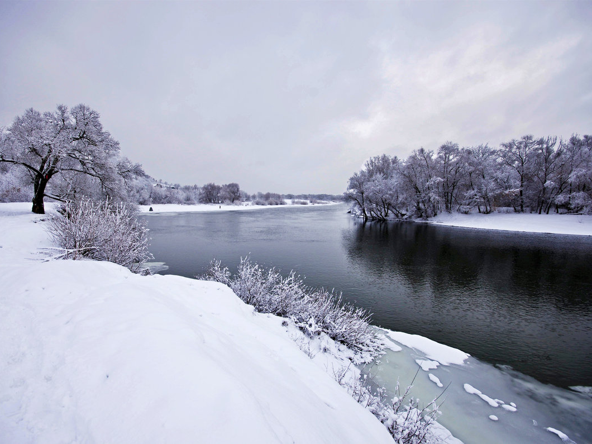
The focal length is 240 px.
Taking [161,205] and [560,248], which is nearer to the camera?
[560,248]

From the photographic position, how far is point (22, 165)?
15.0 metres

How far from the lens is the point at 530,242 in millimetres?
24784

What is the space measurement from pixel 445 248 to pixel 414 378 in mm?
19428

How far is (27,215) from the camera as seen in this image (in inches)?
558

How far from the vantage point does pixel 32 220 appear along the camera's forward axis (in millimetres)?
12473

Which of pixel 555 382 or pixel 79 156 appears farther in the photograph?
pixel 79 156

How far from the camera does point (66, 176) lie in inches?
666

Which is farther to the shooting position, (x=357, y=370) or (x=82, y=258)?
(x=82, y=258)

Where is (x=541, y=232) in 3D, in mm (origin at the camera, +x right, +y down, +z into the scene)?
(29575, 1251, 30723)

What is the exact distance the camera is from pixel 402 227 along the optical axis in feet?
122

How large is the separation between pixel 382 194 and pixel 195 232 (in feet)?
109

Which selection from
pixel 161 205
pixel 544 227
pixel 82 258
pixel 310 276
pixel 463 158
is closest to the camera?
pixel 82 258

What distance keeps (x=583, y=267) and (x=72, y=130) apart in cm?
3472

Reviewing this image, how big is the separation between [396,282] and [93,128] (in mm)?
21332

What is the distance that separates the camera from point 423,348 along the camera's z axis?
7329mm

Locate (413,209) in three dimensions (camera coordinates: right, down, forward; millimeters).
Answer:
(21515, -2329, 45701)

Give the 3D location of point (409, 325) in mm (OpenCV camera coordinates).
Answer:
(4095, 3784, 8945)

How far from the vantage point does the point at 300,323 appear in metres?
7.06

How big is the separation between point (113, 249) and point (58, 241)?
2.00 m

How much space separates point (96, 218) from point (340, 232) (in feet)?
82.7

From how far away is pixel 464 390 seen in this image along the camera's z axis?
589 centimetres

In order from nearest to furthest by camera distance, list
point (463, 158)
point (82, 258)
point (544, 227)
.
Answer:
1. point (82, 258)
2. point (544, 227)
3. point (463, 158)
